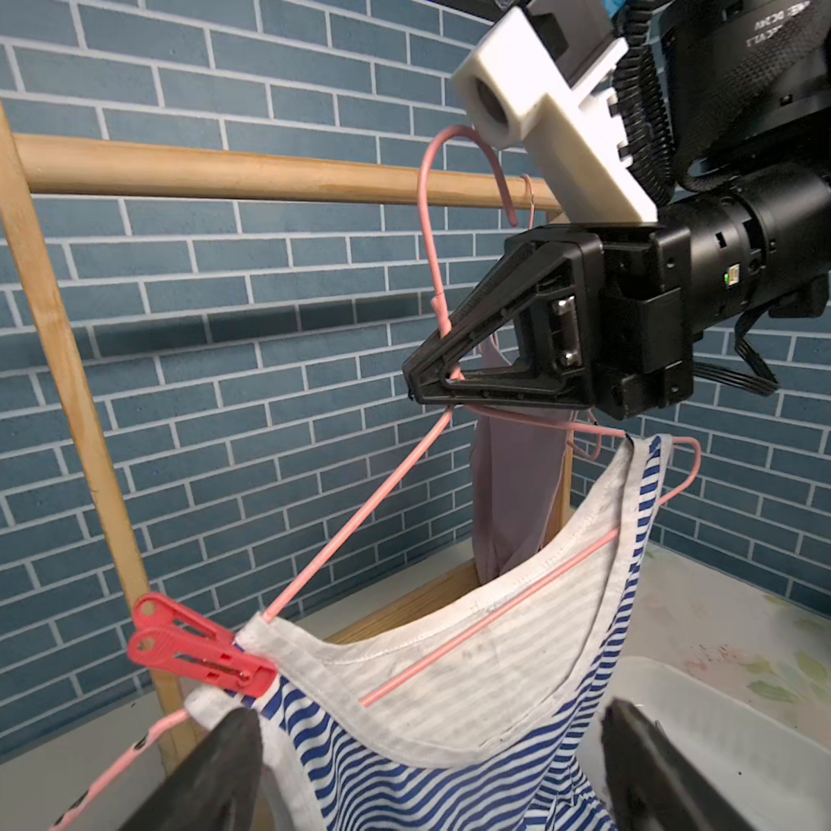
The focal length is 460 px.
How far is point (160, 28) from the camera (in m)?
0.50
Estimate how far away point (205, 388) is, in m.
0.61
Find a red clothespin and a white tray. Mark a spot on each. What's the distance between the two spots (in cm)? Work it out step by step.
Red clothespin: pixel (183, 645), depth ≈ 16.0 cm
White tray: pixel (793, 789), depth ≈ 46.2 cm
Offset in the image plane ≈ 51.6 cm
Depth offset = 46.2 - 16.0 = 30.2 cm
Distance = √(offset in the image plane² + depth offset²) = √(51.6² + 30.2²) = 59.8 cm
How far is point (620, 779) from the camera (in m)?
0.08
